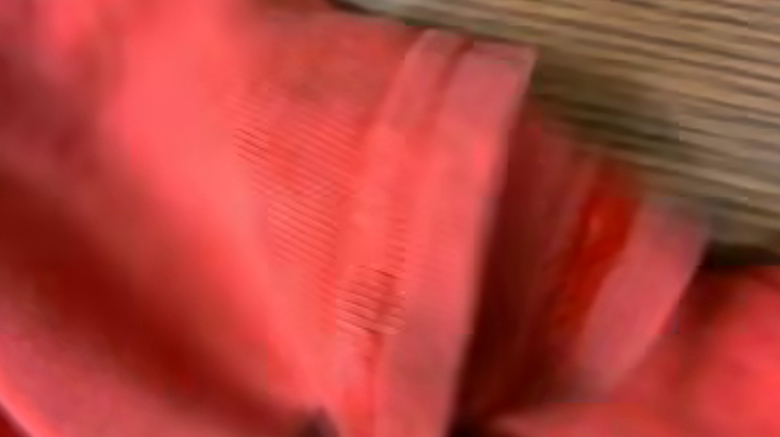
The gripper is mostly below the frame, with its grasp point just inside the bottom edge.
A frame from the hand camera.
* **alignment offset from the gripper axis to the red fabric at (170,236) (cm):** 3.8 left, 1.3 up
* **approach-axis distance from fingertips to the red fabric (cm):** 2.9
